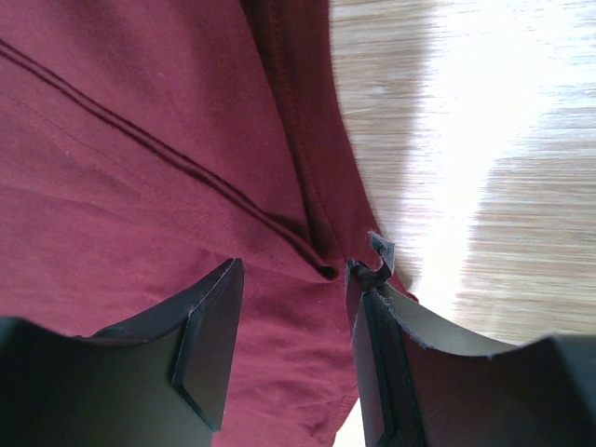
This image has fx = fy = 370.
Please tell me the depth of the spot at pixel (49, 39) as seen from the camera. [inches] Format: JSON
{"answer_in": 4.9}
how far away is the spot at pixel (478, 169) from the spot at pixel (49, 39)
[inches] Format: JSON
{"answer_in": 6.1}
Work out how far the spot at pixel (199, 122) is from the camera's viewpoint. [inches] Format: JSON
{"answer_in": 5.1}
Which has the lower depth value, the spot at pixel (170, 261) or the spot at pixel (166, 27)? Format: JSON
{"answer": "spot at pixel (166, 27)"}
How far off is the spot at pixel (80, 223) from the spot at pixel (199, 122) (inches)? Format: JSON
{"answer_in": 4.2}
